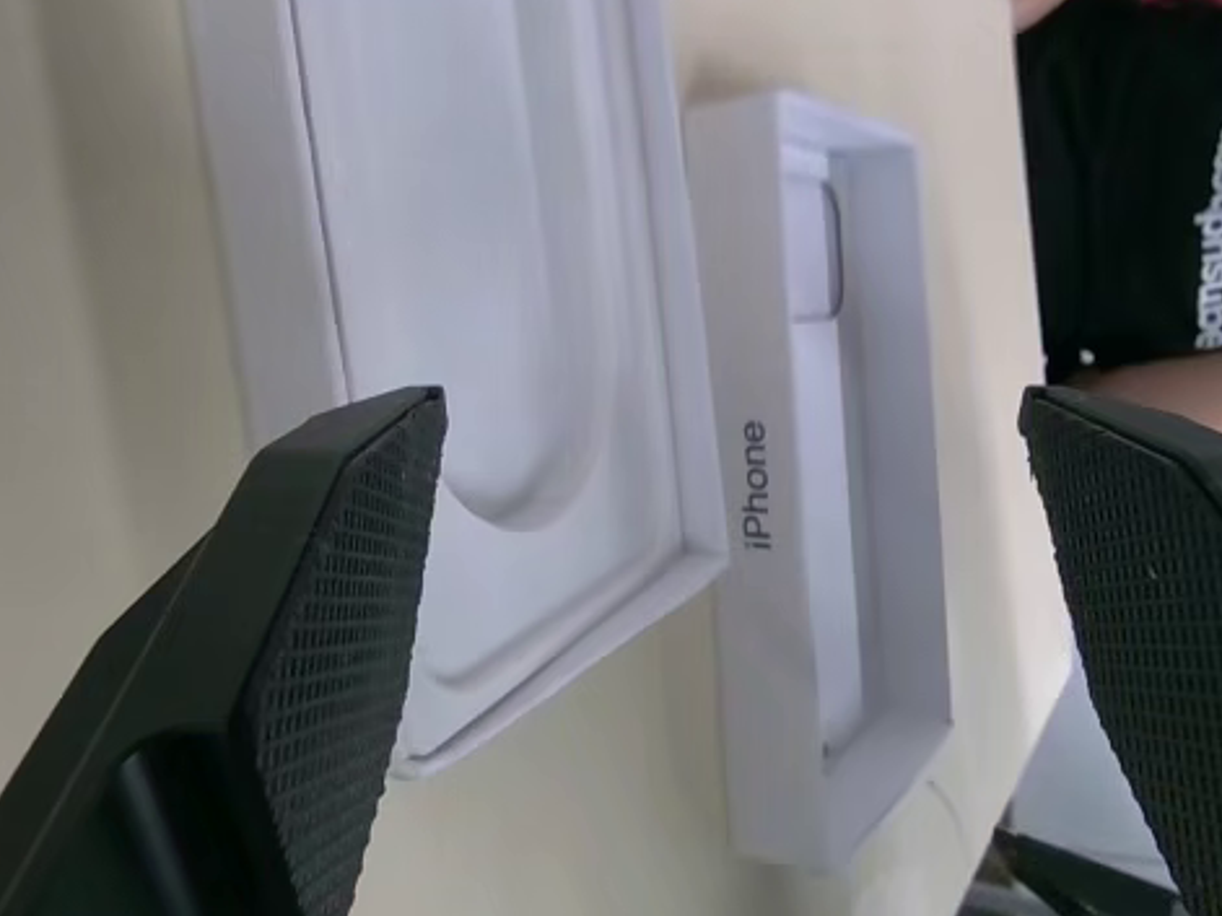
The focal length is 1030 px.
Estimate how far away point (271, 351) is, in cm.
13.4
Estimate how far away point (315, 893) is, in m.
0.066
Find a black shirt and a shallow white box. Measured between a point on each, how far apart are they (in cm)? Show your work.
Black shirt: at (1210, 92), depth ≈ 90.3 cm
Shallow white box: at (854, 585), depth ≈ 30.1 cm
Difference in the image plane ≈ 52.6 cm
Depth difference = 90.3 - 30.1 = 60.2 cm
Distance = √(difference in the image plane² + depth difference²) = √(52.6² + 60.2²) = 79.9 cm
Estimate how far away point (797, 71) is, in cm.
27.3
